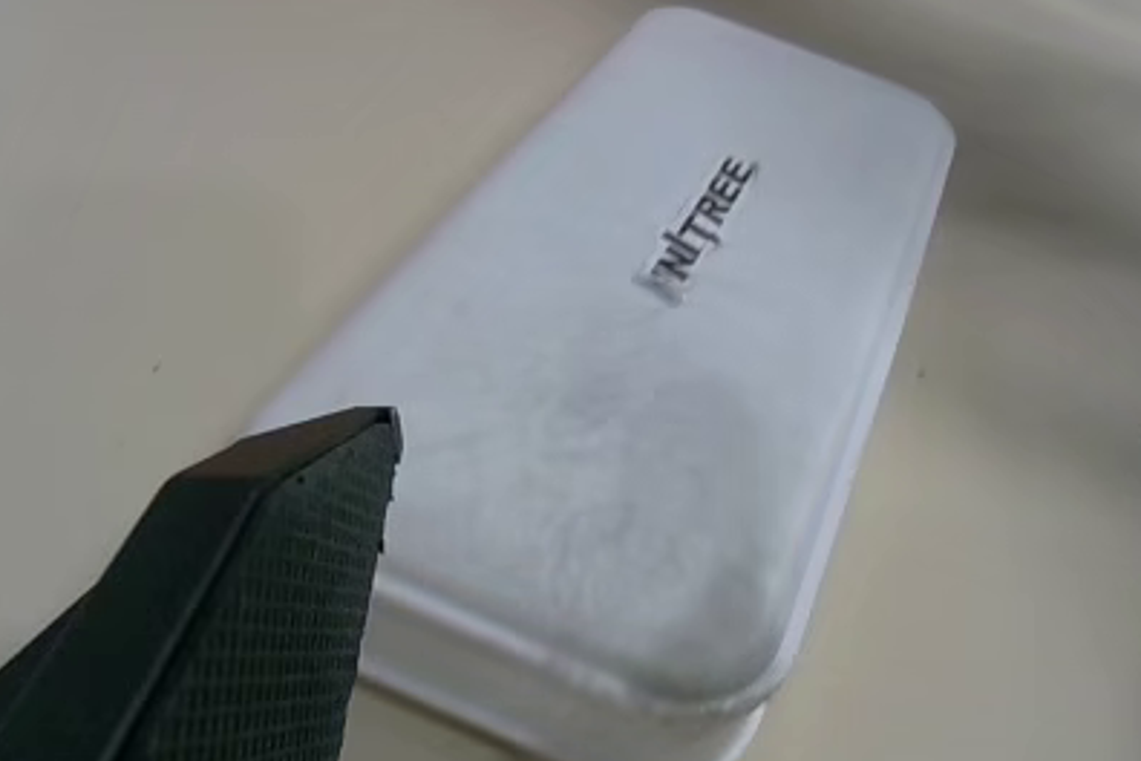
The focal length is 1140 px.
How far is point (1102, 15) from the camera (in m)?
0.413
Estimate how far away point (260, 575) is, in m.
0.071
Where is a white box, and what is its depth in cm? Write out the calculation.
Location: (632, 350)
Opposite edges: (381, 287), (852, 475)
Size in pixels = √((852 − 381)² + (475 − 287)²) = 507 px
Real size ≈ 7.9 cm
Depth = focal length × real size ÷ size in pixels = 1140 × 7.9 ÷ 507 = 17.8 cm
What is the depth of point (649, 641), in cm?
14.4
